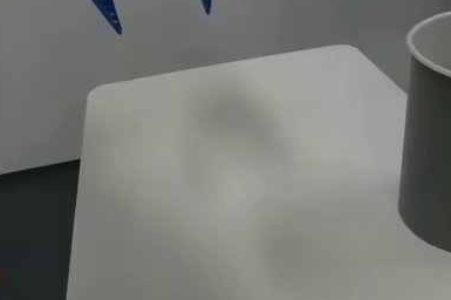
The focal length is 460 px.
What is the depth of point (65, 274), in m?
1.743
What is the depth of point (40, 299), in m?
1.666
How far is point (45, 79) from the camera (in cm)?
189.6
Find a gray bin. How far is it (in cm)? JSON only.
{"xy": [441, 135], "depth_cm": 47.0}
